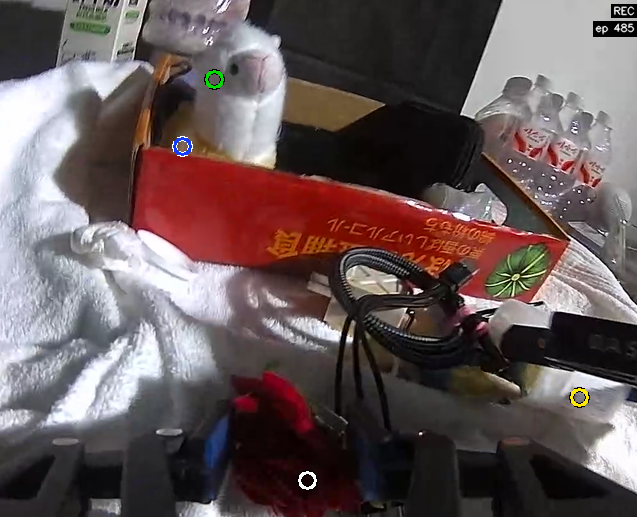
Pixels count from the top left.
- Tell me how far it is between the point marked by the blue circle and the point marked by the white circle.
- 8.2 inches
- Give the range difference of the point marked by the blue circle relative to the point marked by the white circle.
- 5.7 inches
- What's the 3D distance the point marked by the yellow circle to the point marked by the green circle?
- 10.2 inches
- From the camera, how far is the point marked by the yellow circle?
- 8.6 inches
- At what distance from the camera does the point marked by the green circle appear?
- 9.7 inches
